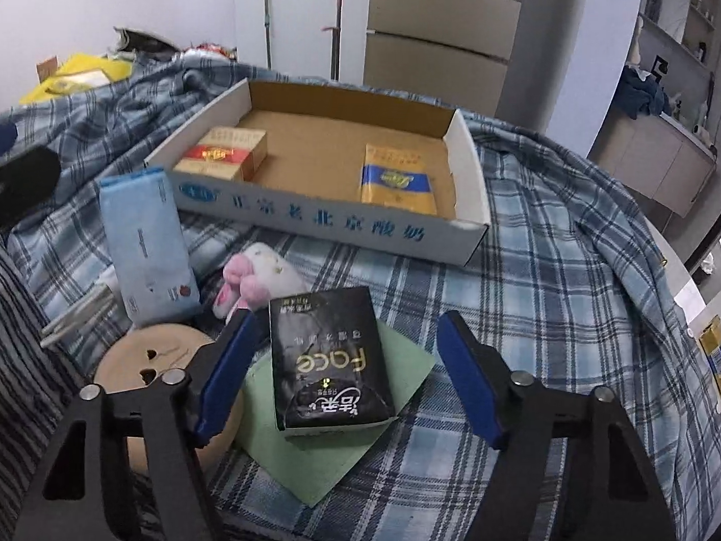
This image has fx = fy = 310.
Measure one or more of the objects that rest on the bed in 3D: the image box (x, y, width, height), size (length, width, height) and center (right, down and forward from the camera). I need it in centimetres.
- light blue tissue pack: [99, 168, 102, 159]; [6.1, 4.2, 6.9]; [-11.1, -0.4, 14.2] cm

